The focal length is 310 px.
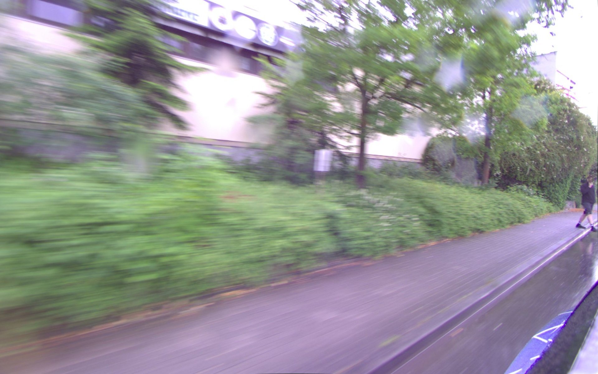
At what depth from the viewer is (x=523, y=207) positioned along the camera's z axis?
1178 centimetres

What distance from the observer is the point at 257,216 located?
4479mm

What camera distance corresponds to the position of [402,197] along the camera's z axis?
767 cm

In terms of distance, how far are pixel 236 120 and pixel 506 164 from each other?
1576 cm

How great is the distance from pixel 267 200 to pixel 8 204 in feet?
11.1

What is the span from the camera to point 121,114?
17.1 feet

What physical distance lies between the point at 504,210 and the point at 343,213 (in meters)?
7.83

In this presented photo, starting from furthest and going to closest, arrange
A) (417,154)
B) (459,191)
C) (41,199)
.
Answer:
(417,154)
(459,191)
(41,199)

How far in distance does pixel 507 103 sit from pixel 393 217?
8991mm

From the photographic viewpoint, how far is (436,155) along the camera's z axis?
1646 cm

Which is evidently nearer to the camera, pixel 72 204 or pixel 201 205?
pixel 72 204

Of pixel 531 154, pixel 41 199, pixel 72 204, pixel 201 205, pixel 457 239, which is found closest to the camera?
pixel 41 199

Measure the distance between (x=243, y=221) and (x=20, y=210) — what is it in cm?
232

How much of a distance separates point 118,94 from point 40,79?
45.0 inches

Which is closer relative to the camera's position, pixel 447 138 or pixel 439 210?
pixel 439 210

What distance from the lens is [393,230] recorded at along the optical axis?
6.24 meters

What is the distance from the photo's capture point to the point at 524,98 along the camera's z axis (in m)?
12.2

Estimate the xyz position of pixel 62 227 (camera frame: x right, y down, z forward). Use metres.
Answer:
(-2.20, 0.40, 2.92)

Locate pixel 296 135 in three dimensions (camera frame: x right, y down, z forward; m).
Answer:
(0.03, -1.19, 8.03)

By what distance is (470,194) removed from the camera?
1091 centimetres

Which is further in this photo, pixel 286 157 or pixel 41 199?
pixel 286 157

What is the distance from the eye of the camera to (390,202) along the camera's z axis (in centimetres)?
668

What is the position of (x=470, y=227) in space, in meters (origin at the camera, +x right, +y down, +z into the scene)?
(4.87, 1.19, 8.58)
